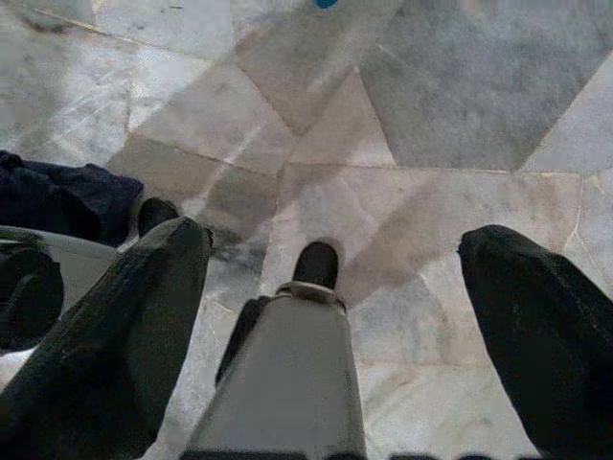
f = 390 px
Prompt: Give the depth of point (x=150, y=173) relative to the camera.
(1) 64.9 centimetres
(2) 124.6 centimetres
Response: 1

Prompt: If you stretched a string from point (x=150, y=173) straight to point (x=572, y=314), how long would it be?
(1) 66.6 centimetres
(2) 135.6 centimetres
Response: 1

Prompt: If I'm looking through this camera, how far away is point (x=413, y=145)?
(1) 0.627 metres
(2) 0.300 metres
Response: 1

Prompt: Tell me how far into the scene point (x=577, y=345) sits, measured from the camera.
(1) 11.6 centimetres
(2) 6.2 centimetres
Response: 2

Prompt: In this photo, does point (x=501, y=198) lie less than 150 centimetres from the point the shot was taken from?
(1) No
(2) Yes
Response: 2

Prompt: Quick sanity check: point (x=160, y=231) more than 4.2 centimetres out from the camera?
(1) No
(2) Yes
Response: 2

